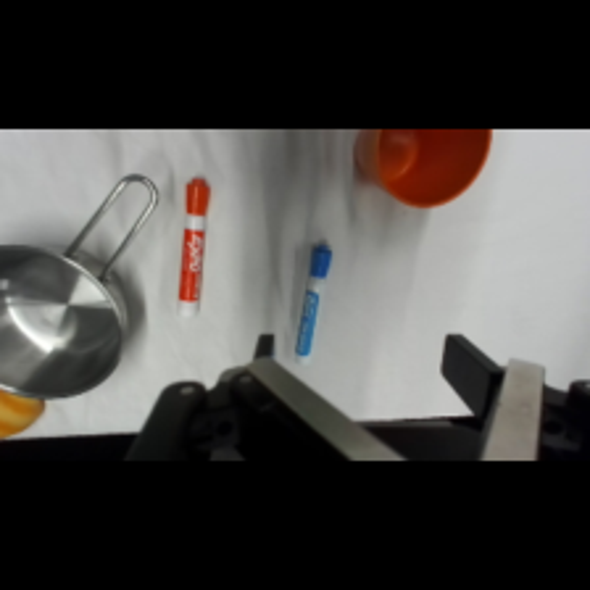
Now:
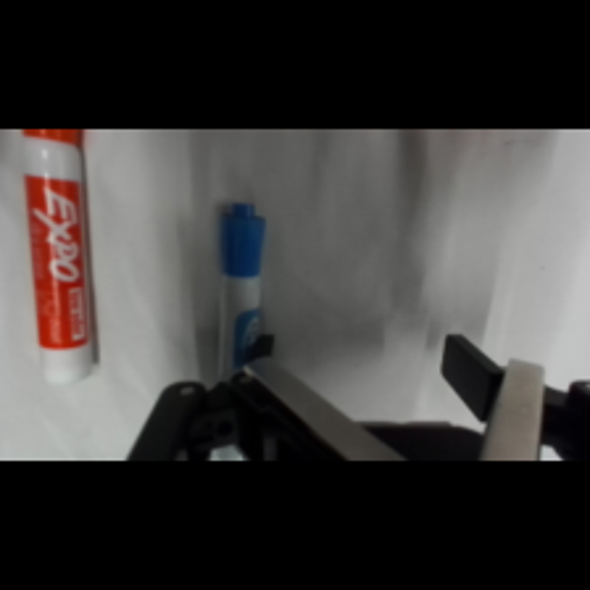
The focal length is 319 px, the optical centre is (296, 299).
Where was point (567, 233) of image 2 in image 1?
[434, 259]
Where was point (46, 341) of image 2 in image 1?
[185, 298]
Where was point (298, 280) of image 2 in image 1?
[296, 276]
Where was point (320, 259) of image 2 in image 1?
[307, 267]
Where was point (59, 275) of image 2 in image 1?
[194, 270]
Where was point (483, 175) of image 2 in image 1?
[387, 230]
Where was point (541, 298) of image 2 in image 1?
[422, 291]
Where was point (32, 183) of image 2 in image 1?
[189, 233]
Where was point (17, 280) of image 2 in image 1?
[176, 271]
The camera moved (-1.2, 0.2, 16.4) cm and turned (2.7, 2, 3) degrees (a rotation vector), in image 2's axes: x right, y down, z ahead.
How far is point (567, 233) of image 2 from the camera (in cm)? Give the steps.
Same point in image 1: (434, 259)
Lens distortion: small
Without the rotation = (434, 259) rotated by (-2.7, -2, -3) degrees = (418, 268)
Parallax in x = 418 - 567 = -149 px
Pixels from centre = 418 - 296 = 122 px
Depth = (focal length * move right - pixels from centre * move ahead) / parallax = (319 * (-1.2) - 122 * 16.4) / (-149) = (-382.8 - 2000.8) / (-149) = -2383.6 / (-149) = 16.0 cm
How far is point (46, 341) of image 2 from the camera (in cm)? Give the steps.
Same point in image 1: (185, 298)
Lens distortion: small
Without the rotation = (185, 298) rotated by (-2.7, -2, -3) degrees = (173, 319)
Parallax in x = 173 - 46 = 127 px
Pixels from centre = 173 - 296 = -123 px
Depth = (focal length * move right - pixels from centre * move ahead) / parallax = (319 * (-1.2) - (-123) * 16.4) / 127 = (-382.8 - (-2017.2)) / 127 = 1634.4 / 127 = 12.9 cm
